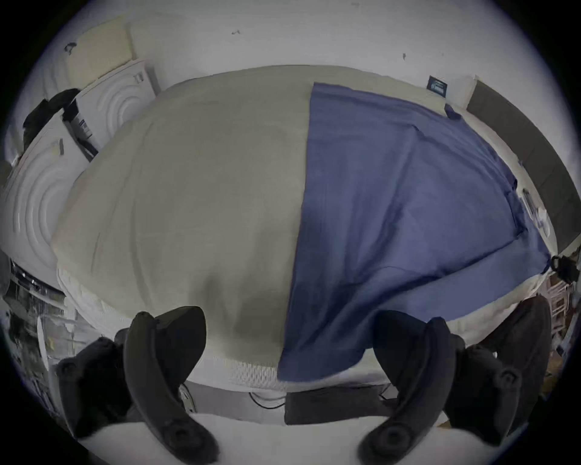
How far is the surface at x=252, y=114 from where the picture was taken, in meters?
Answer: Approximately 0.222 m.
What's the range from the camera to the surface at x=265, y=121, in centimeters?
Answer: Approximately 20.7 cm.
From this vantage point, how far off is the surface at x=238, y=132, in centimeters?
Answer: Approximately 19.9 cm.
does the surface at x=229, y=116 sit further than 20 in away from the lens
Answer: No.
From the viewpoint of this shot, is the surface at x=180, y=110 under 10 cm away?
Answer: No.
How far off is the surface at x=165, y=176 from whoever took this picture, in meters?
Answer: Approximately 0.176 m.
